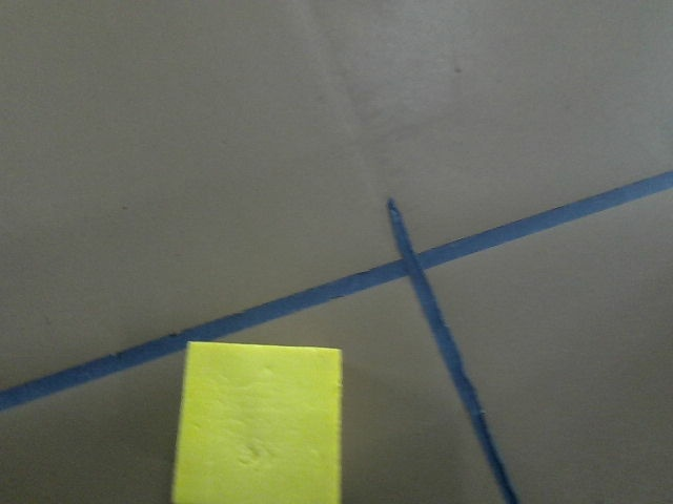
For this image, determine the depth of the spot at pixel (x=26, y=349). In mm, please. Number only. 249
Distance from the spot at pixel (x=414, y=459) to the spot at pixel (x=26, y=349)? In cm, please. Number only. 20.6
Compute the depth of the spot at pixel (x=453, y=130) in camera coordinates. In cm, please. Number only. 29.5
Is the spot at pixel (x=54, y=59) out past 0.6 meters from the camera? No.
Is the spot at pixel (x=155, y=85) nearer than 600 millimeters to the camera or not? Yes.
